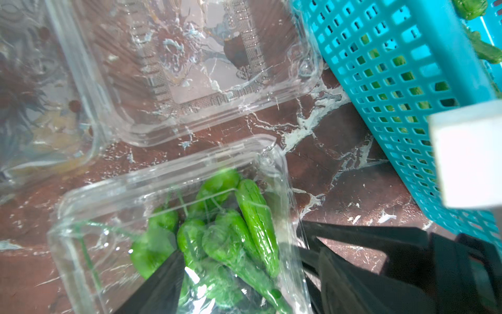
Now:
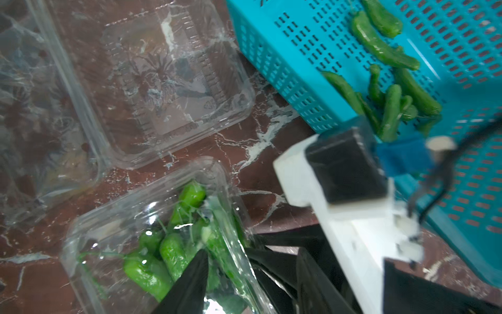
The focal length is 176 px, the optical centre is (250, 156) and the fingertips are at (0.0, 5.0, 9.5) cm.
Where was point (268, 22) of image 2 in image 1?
out of view
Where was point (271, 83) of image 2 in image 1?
[324, 54]
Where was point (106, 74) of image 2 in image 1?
[107, 8]
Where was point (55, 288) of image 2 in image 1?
[27, 287]
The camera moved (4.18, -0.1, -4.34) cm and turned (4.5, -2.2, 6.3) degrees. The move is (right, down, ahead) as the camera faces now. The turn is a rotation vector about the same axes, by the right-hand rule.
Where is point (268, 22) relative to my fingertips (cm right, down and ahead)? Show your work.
In image 1: out of view, so can't triangulate
Depth ≈ 11.7 cm
Right of the camera ≈ 1.2 cm
Down from the camera ≈ -8.3 cm
Offset = (right, down, depth) − fingertips = (1.2, -8.3, 11.7) − (0.0, 5.0, 9.5) = (1.2, -13.3, 2.2) cm
Between the fingers? no
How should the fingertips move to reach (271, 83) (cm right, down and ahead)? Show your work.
In image 1: (324, 54)
Lens distortion: small
Corrected for the turn = (324, 54) rotated by (-4.5, 2.2, -6.3) degrees = (318, 63)
Disparity in x = 318 − 271 = 47 px
Pixels from centre = 318 − 250 = 68 px
Depth = (focal length × move right − pixels from centre × move ahead) ÷ disparity = (176 × 4.18 − 68 × (-4.34)) ÷ 47 = (735.68 − (-295.12)) ÷ 47 = 1030.8 ÷ 47 = 21.9 cm
Right of the camera ≈ 2.6 cm
Down from the camera ≈ -8.5 cm
Offset = (right, down, depth) − fingertips = (2.6, -8.5, 21.9) − (0.0, 5.0, 9.5) = (2.6, -13.5, 12.4) cm
Between the fingers? no
